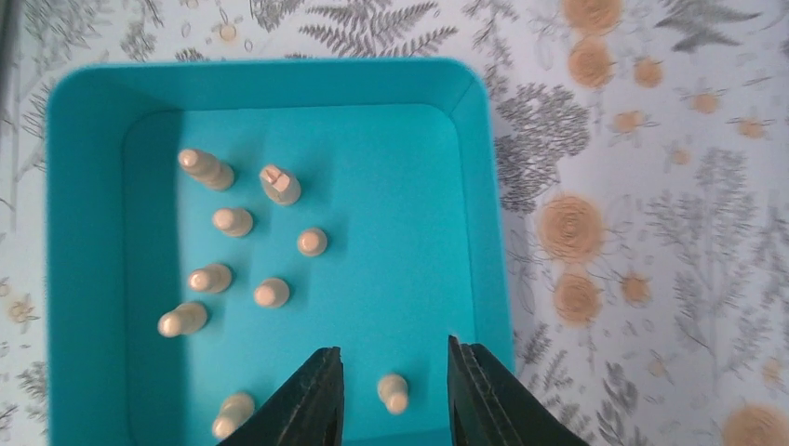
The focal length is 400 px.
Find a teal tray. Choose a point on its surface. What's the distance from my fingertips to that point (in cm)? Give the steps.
Where the fingertips would meet: at (404, 368), depth: about 9.5 cm
Teal tray: at (373, 125), depth: about 22.8 cm
Ahead = object depth - fingertip depth = 22.8 - 9.5 = 13.3 cm
Right of the fingertips: about -1.5 cm
Down from the fingertips: about -9.1 cm
Total distance = sqrt(ahead^2 + right^2 + down^2) = sqrt(13.3^2 + (-1.5)^2 + (-9.1)^2) = 16.2 cm
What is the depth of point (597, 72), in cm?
25.0
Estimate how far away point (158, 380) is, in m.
0.203
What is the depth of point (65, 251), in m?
0.161
